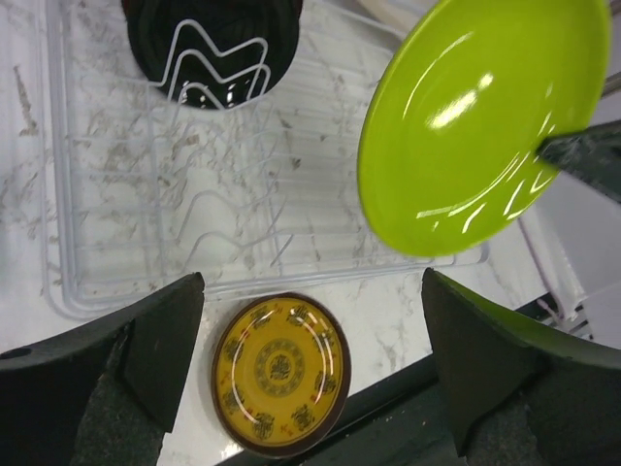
- gap fingertips the lime green plate @ (490, 77) (inches): 5.6
- finger-to-yellow-brown patterned plate @ (281, 371) gap (inches): 10.1
- side offset from the gripper to the dish rack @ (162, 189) (inches): left 5.6
- the dish rack along-axis offset from the fingertips (inches): 7.0
